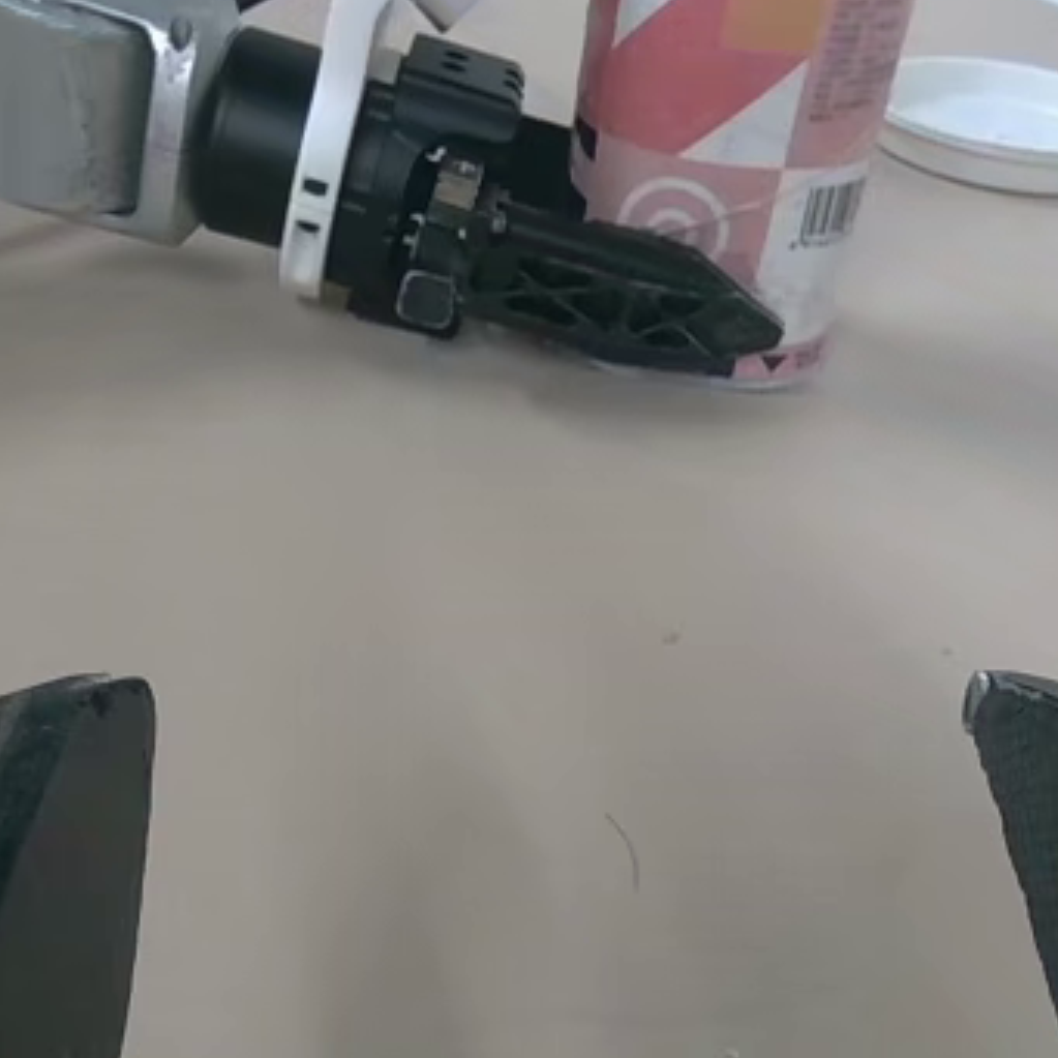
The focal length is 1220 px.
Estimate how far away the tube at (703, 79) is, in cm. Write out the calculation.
Physical span: about 6.2 cm
Edge pixels: (584, 49), (875, 124)
Apparent span = sqrt((875 - 584)^2 + (124 - 49)^2) = 301 px
Depth = focal length * physical span / apparent span = 1220 * 6.2 / 301 = 25.1 cm
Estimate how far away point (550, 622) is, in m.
0.206
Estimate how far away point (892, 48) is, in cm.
23.4
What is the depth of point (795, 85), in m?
0.235
